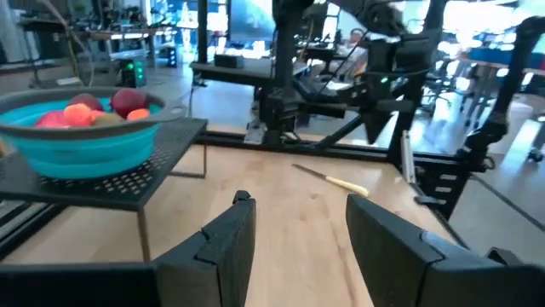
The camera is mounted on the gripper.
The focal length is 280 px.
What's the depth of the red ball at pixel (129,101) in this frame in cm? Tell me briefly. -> Roughly 39.2 cm from the viewpoint.
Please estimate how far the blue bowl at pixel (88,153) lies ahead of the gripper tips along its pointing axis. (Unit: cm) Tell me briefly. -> Close to 18.3 cm.
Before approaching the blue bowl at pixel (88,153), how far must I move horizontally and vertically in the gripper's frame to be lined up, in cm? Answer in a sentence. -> It's 21.3 cm left and 4.3 cm down in the gripper's frame.
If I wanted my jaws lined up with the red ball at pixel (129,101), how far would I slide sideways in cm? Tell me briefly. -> Looks like 21.9 cm left.
